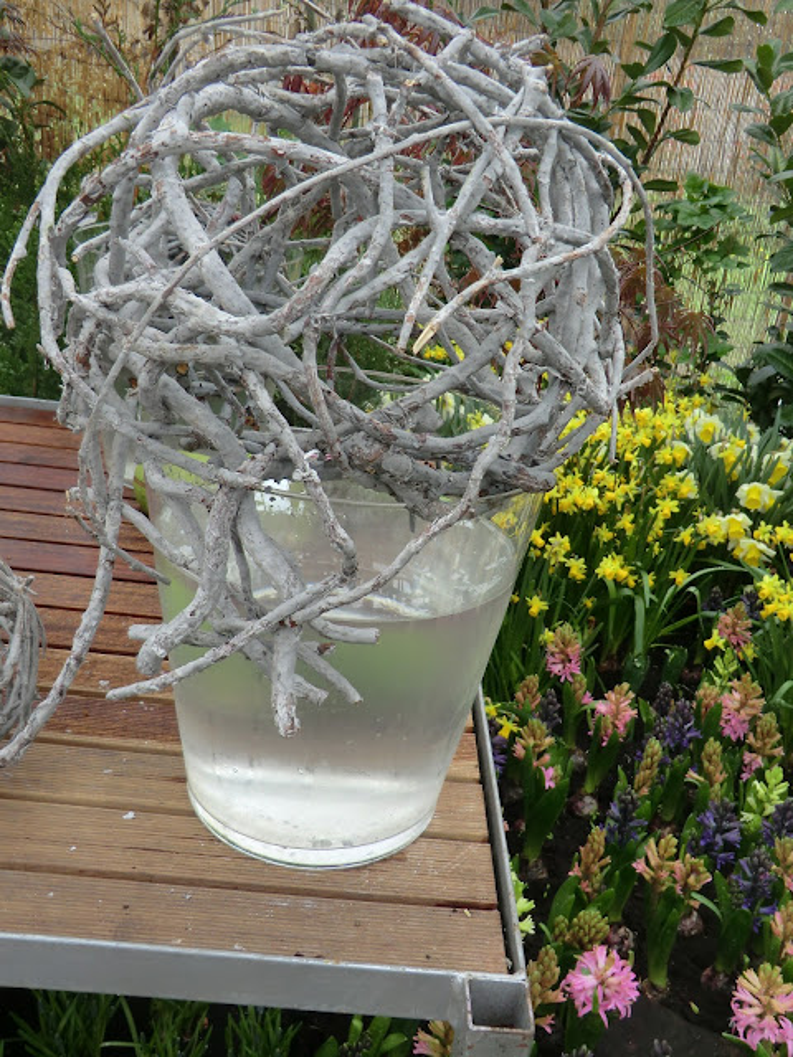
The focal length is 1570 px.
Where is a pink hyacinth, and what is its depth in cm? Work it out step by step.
Position in the image: (602, 983)
Edges: (574, 968), (635, 1000)
Apparent size = √((635 − 574)² + (1000 − 968)²) = 69 px
Actual size ≈ 5.9 cm
Distance from the camera = focal length × actual size / apparent size = 1570 × 5.9 / 69 = 134.2 cm
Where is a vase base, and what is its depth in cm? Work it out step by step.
Position in the image: (311, 853)
Edges: (207, 828), (412, 843)
Apparent size = √((412 − 207)² + (843 − 828)²) = 206 px
Actual size ≈ 15.5 cm
Distance from the camera = focal length × actual size / apparent size = 1570 × 15.5 / 206 = 118.1 cm
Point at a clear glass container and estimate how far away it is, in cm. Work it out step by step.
Position in the image: (395, 681)
Edges: (243, 849), (511, 496)
Apparent size = √((511 − 243)² + (849 − 496)²) = 443 px
Actual size ≈ 32.4 cm
Distance from the camera = focal length × actual size / apparent size = 1570 × 32.4 / 443 = 114.8 cm
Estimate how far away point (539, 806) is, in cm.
149.2
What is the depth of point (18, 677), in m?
1.239
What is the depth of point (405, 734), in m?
1.141
